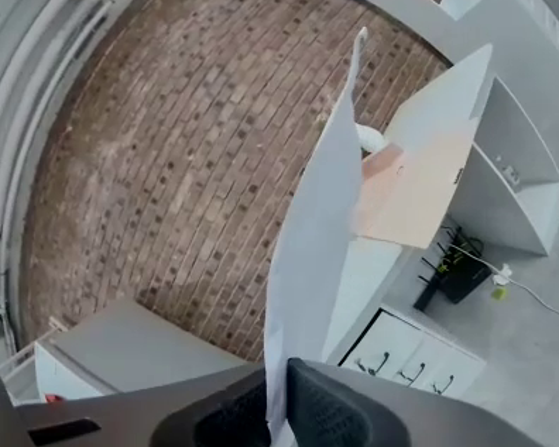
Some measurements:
Distance from camera: which is greater, point (x=446, y=241) or point (x=403, y=364)?
a: point (x=446, y=241)
b: point (x=403, y=364)
a
Quick one: depth of point (x=191, y=110)?
a: 1.036 meters
b: 0.519 meters
a
In three-dimensional space, how far apart are point (x=446, y=241) and point (x=412, y=234)?
a: 0.662 meters
b: 0.934 meters
c: 1.318 meters
d: 0.469 meters
b
How far away from the viewer does point (x=449, y=154) sit?
a: 0.409 meters
b: 0.272 meters
a
depth from camera for point (x=377, y=270)
a: 0.241 meters
b: 0.477 meters
b
